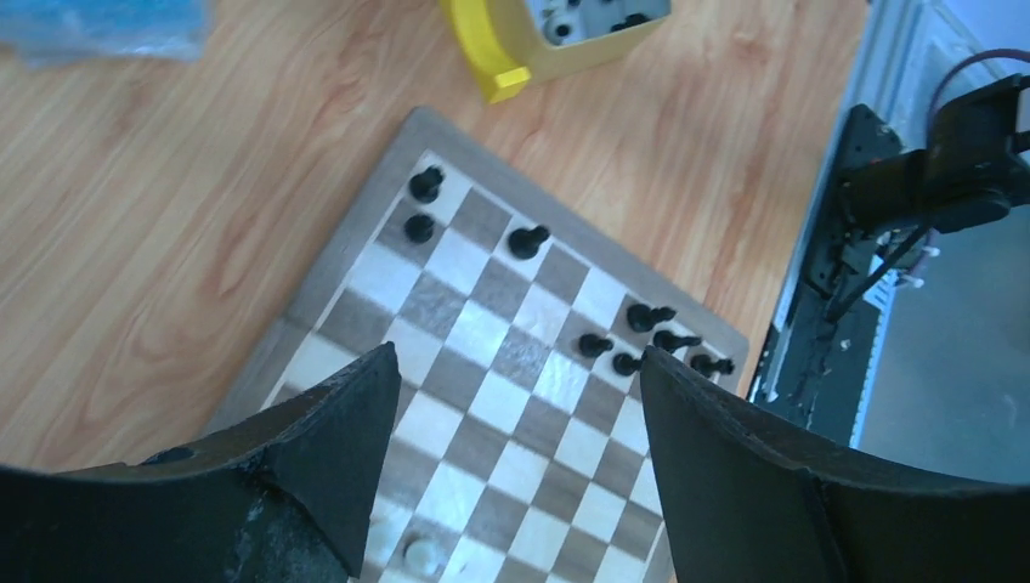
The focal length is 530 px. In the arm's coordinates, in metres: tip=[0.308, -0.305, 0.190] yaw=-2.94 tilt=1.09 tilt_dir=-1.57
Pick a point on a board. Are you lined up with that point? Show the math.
Board: pixel (516, 482)
Going straight down, the gripper lands at: (419, 369)
Offset right in the image ≈ 0.059 m
Offset up in the image ≈ -0.064 m
Image right, in the arm's axes = (cos(yaw), sin(yaw)) = (cos(-2.94), sin(-2.94)) = (-0.980, -0.200)
Image up, in the arm's axes = (-sin(yaw), cos(yaw)) = (0.200, -0.980)
Move = offset right × image right + offset up × image up = 0.059 × (-0.980, -0.200) + (-0.064) × (0.200, -0.980) = (-0.071, 0.051) m
New position = tip + move = (0.308, -0.305) + (-0.071, 0.051) = (0.237, -0.254) m
Length of the move = √((-0.071)² + 0.051²) = 0.087 m
Lined up (within 0.02 m)? 0.087 ≥ 0.02, so no
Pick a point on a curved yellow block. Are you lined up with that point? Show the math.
Curved yellow block: pixel (502, 75)
Going straight down, the gripper lands at: (419, 369)
Offset right in the image ≈ 0.043 m
Offset up in the image ≈ 0.184 m
Image right, in the arm's axes = (cos(yaw), sin(yaw)) = (cos(-2.94), sin(-2.94)) = (-0.980, -0.200)
Image up, in the arm's axes = (-sin(yaw), cos(yaw)) = (0.200, -0.980)
Move = offset right × image right + offset up × image up = 0.043 × (-0.980, -0.200) + 0.184 × (0.200, -0.980) = (-0.005, -0.189) m
New position = tip + move = (0.308, -0.305) + (-0.005, -0.189) = (0.303, -0.494) m
Length of the move = √((-0.005)² + (-0.189)²) = 0.189 m
Lined up (within 0.02 m)? 0.189 ≥ 0.02, so no
